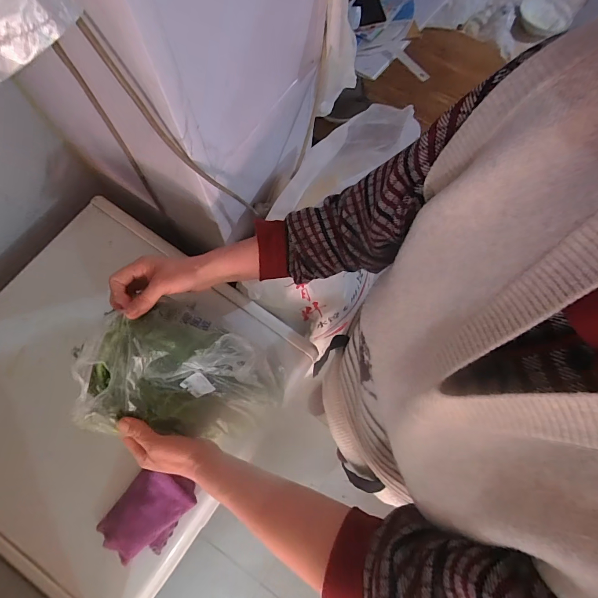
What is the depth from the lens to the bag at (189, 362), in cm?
48.8
